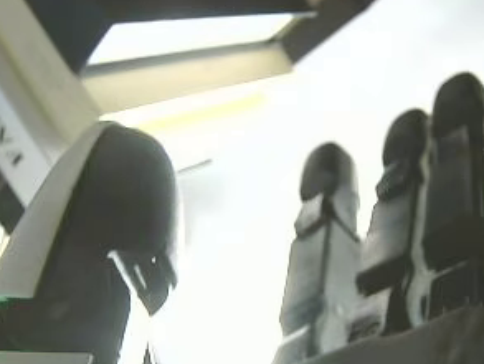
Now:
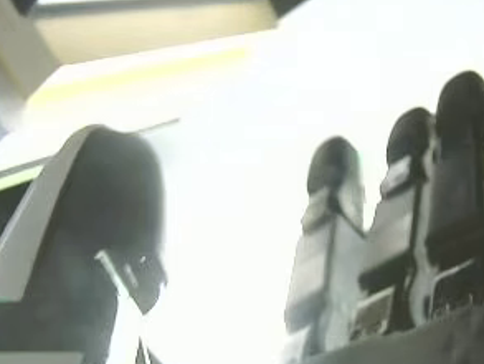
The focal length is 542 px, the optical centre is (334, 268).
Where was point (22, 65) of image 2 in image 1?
[66, 116]
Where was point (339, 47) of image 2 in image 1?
[352, 85]
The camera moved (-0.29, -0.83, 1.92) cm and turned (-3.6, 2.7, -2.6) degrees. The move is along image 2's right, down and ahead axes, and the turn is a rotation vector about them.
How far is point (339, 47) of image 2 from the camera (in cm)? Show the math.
Match in image 1: (352, 85)
Lens distortion: small
Without the rotation = (352, 85) rotated by (3.6, -2.7, 2.6) degrees = (336, 47)
Disparity in x = 336 - 339 = -3 px, too small to triangulate
Depth by eye ≈ 44.7 cm
